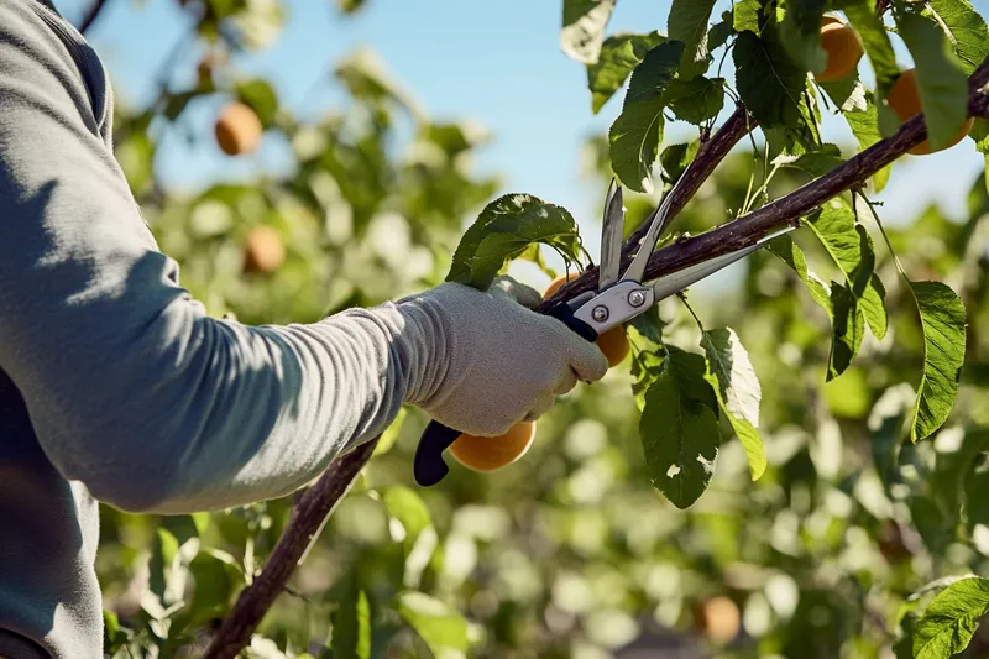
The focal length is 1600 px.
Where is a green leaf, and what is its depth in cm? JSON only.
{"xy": [680, 428], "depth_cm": 74.7}
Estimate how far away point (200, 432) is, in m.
0.600
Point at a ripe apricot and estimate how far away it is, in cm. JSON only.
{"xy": [607, 339], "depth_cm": 78.2}
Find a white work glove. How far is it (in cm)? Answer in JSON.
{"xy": [497, 356], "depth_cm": 70.7}
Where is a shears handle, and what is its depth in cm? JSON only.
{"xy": [446, 435], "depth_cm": 77.2}
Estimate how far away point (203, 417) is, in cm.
60.1
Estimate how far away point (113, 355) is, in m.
0.585
